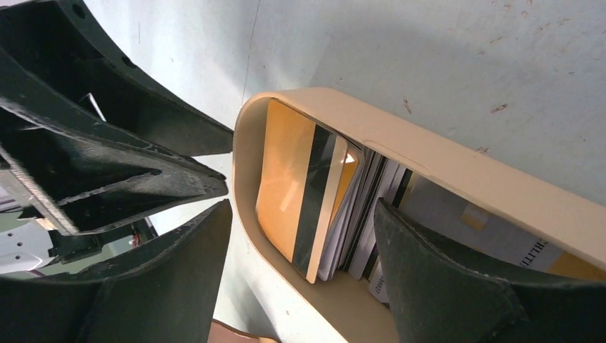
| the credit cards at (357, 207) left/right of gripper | Right |
